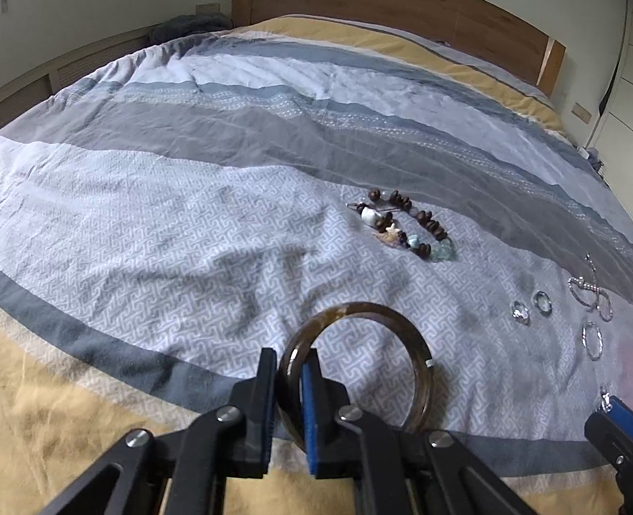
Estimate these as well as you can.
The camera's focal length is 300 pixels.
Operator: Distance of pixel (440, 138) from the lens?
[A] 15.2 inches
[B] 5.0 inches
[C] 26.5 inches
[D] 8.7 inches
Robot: A
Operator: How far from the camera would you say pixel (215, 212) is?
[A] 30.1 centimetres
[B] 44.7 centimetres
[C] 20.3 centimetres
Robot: C
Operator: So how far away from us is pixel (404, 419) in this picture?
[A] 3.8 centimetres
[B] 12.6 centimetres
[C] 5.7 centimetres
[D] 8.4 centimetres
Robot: B
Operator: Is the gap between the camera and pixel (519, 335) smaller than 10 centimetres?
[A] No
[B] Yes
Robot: A
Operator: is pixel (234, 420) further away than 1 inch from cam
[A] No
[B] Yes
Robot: B
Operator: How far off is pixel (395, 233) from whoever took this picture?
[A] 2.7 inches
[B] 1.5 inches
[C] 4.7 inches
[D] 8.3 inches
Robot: D
